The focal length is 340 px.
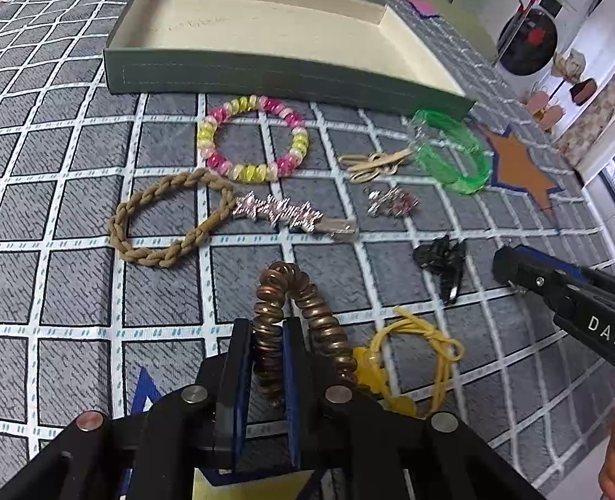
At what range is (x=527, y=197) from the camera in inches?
10.46

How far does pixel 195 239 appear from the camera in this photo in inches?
5.73

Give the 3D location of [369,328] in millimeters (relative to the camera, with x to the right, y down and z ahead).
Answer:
(30, 37, 156)

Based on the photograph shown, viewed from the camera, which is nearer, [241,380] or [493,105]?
[241,380]

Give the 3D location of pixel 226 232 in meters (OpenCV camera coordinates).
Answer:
(-0.038, -0.008, 0.158)

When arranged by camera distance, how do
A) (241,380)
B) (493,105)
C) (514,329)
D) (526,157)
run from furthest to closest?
(493,105)
(526,157)
(514,329)
(241,380)

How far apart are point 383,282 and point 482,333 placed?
0.070 metres

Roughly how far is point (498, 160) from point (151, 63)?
0.972 feet

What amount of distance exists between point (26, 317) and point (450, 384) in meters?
0.201

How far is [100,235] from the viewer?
136mm

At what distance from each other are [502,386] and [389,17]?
1.325ft

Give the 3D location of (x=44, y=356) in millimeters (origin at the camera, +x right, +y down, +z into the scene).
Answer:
(-105, 45, 103)

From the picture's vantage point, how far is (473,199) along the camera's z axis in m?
0.231

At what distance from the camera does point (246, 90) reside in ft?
0.675

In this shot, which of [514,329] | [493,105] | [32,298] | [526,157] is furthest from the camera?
[493,105]

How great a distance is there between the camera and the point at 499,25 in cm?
110.0

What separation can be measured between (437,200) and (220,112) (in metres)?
0.150

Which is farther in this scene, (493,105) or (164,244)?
(493,105)

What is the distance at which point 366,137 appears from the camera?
0.225m

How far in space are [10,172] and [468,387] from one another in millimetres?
277

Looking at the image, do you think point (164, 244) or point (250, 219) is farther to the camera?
point (250, 219)

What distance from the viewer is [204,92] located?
0.659ft

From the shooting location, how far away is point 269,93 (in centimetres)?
21.3
